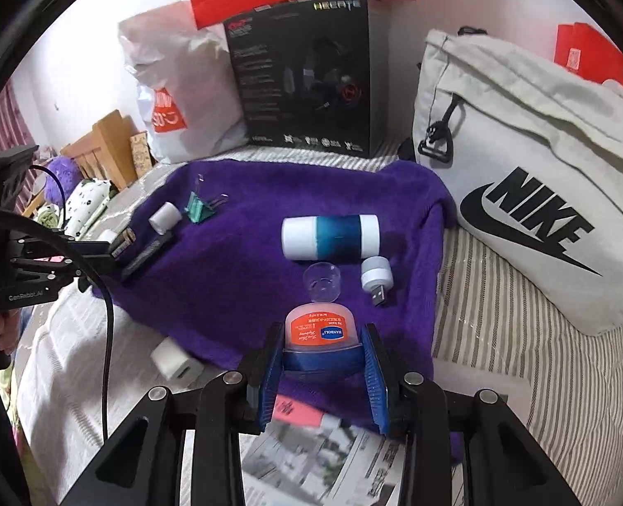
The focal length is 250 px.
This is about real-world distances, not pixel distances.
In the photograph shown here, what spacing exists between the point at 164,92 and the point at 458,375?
47.4 centimetres

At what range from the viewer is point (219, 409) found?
60 mm

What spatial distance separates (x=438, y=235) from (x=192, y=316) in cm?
21.3

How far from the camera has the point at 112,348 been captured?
183 mm

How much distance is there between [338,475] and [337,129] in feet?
1.218

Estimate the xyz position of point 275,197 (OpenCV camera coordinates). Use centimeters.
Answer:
(-4.2, -6.4, 28.3)

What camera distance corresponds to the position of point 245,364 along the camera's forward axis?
0.280ft

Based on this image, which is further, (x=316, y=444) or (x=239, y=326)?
(x=239, y=326)

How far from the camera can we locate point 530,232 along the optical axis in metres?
0.148

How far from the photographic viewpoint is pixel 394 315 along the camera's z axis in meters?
0.174

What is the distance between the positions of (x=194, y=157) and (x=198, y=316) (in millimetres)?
327

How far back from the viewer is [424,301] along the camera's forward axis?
147mm

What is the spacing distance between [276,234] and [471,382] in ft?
0.688

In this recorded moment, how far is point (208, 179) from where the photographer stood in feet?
1.021

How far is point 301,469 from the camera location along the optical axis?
0.115 metres

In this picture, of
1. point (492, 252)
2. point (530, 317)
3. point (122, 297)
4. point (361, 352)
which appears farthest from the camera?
point (492, 252)

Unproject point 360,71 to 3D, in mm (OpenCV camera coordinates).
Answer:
(55, -218, 241)

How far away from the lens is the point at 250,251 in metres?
0.235

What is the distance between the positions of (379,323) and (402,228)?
0.319 ft

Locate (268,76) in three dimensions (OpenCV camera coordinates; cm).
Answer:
(-6.3, -25.0, 29.1)

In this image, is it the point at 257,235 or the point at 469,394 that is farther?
the point at 257,235

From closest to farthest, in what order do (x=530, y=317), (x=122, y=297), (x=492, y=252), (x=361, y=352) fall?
(x=361, y=352) → (x=530, y=317) → (x=122, y=297) → (x=492, y=252)

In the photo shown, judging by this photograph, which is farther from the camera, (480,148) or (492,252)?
(492,252)
